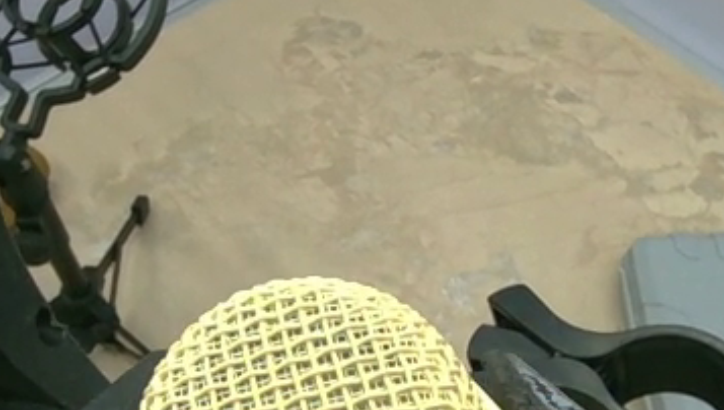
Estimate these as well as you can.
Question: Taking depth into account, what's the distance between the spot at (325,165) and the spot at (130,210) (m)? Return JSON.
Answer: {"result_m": 0.14}

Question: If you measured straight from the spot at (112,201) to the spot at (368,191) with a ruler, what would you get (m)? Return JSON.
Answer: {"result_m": 0.18}

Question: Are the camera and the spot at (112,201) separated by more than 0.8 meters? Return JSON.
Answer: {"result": false}

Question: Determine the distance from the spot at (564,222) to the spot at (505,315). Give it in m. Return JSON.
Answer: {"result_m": 0.31}

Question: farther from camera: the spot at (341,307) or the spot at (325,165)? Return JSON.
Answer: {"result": "spot at (325,165)"}

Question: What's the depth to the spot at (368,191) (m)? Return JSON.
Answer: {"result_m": 0.64}

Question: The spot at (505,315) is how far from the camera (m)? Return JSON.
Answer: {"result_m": 0.32}

